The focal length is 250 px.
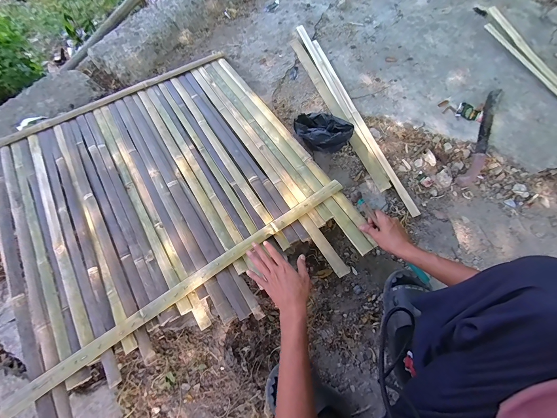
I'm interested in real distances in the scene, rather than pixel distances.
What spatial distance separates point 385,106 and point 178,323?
98.6cm

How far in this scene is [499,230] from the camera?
2.552 feet

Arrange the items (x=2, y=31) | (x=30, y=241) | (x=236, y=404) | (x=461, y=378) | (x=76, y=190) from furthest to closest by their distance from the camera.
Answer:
1. (x=2, y=31)
2. (x=76, y=190)
3. (x=30, y=241)
4. (x=236, y=404)
5. (x=461, y=378)

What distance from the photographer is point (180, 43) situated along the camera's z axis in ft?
3.793

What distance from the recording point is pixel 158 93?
1008 millimetres

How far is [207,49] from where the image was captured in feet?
3.824

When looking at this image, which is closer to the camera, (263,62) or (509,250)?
(509,250)

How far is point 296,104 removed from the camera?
1.004 metres

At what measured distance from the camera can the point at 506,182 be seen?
80.3 centimetres

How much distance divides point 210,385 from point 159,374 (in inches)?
5.22

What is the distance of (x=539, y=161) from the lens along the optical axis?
799 mm

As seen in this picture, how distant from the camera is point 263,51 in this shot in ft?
3.676

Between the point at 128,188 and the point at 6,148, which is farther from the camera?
the point at 6,148

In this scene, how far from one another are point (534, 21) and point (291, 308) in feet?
4.758

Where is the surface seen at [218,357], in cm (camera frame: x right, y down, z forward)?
(-15.5, 38.4, 65.4)

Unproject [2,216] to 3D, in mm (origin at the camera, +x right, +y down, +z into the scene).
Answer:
(-827, 23, 758)

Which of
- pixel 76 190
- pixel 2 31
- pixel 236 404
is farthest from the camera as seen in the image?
pixel 2 31

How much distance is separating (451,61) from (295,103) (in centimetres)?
63.8

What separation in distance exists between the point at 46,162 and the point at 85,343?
2.051 feet

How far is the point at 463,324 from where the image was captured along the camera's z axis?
0.357 metres

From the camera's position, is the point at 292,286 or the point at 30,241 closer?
the point at 292,286

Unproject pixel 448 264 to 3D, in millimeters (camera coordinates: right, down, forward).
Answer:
(348, 114, 517)

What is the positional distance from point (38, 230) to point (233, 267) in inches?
23.33
